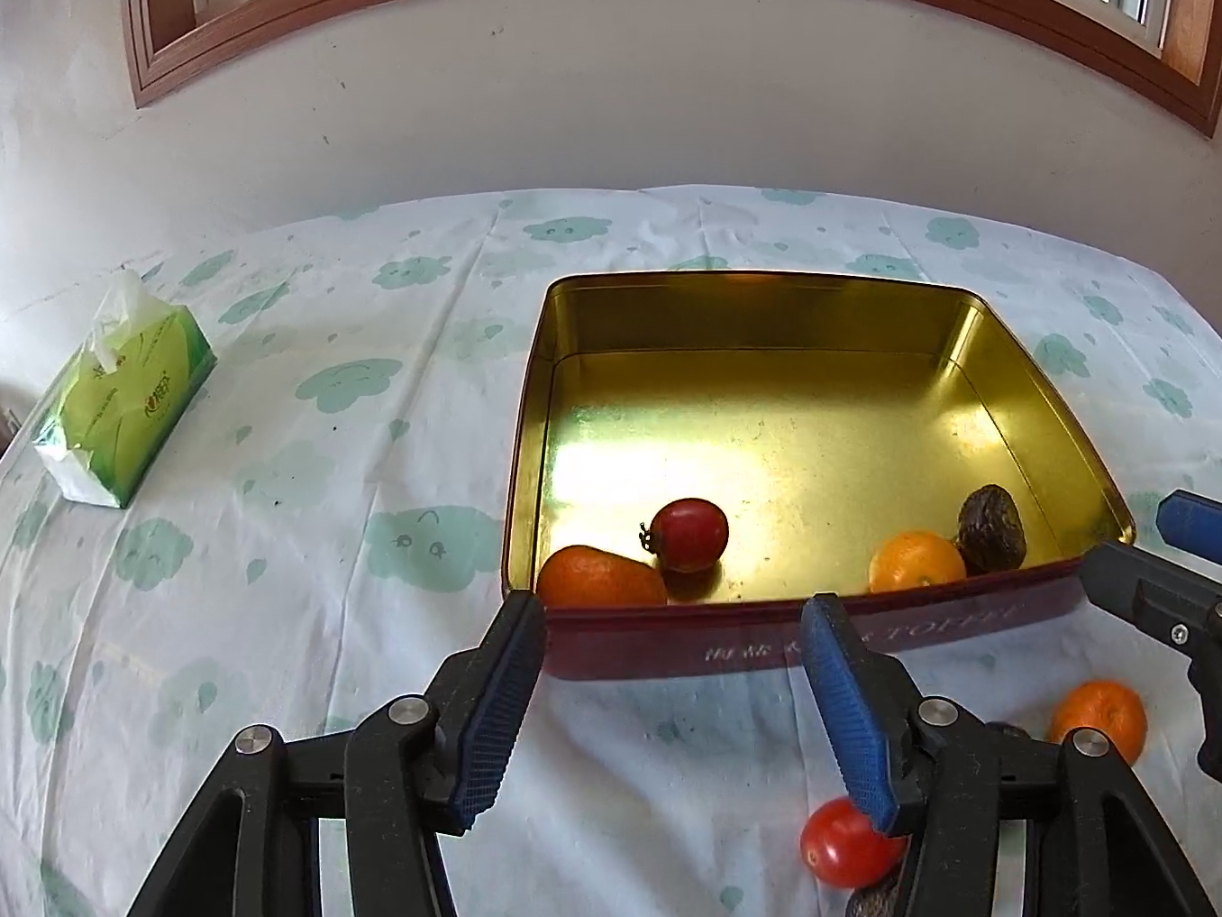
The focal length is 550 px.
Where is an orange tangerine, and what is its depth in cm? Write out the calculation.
Location: (601, 579)
Endpoints: (538, 577), (661, 577)
Size in pixels = 661 - 538 = 123 px
True size ~ 3.8 cm
Depth = focal length * true size / size in pixels = 550 * 3.8 / 123 = 17.0 cm
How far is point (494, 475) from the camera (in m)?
0.238
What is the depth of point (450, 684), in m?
0.082
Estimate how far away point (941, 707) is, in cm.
7.4
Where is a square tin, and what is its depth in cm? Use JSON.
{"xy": [849, 299], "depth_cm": 27.7}
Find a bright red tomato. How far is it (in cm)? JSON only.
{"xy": [840, 845], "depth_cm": 12.2}
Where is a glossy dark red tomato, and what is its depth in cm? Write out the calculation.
Location: (688, 534)
Endpoints: (661, 508), (715, 563)
Size in pixels = sqrt((715 - 661)**2 + (563 - 508)**2) = 77 px
True size ~ 2.8 cm
Depth = focal length * true size / size in pixels = 550 * 2.8 / 77 = 20.0 cm
